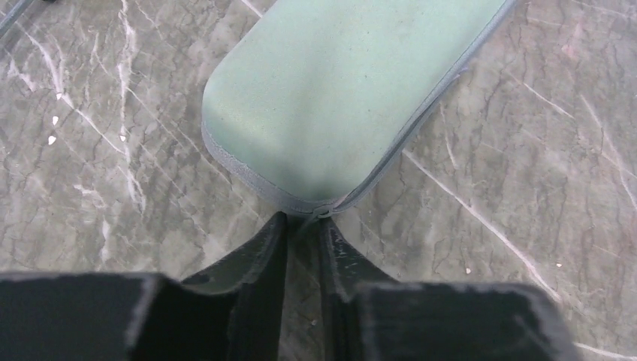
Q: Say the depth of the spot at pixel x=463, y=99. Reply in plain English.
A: Its depth is about 0.172 m.
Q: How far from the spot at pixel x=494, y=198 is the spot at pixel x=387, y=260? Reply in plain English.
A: roughly 0.063 m
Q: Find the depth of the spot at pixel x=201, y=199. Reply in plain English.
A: 0.157 m, roughly.
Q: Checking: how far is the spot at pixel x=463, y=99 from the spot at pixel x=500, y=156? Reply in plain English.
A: Approximately 0.035 m.
